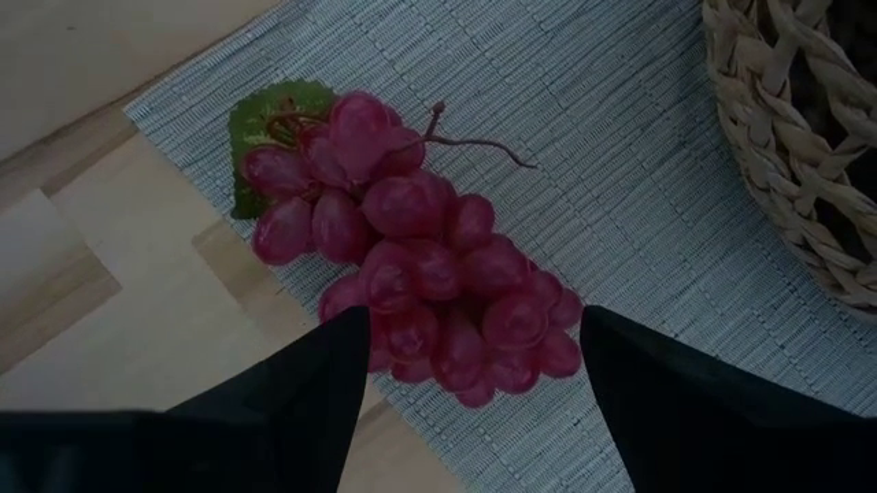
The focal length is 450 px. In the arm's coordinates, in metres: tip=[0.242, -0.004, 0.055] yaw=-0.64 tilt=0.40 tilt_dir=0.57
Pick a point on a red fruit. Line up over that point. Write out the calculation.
Red fruit: pixel (281, 234)
Going straight down, the gripper lands at: (459, 314)
Gap right in the picture ≈ -0.055 m
Gap up in the picture ≈ 0.025 m
Picture right, in the arm's axes = (cos(yaw), sin(yaw)) = (cos(-0.64), sin(-0.64)) = (0.802, -0.597)
Picture up, in the arm's axes = (-sin(yaw), cos(yaw)) = (0.597, 0.802)
Move = gap right × picture right + gap up × picture up = -0.055 × (0.802, -0.597) + 0.025 × (0.597, 0.802) = (-0.029, 0.053) m
Target = tip + move = (0.242, -0.004) + (-0.029, 0.053) = (0.213, 0.049) m
Distance to move = √((-0.029)² + 0.053²) = 0.060 m
Already lined up (within 0.02 m)? 0.060 ≥ 0.02, so no
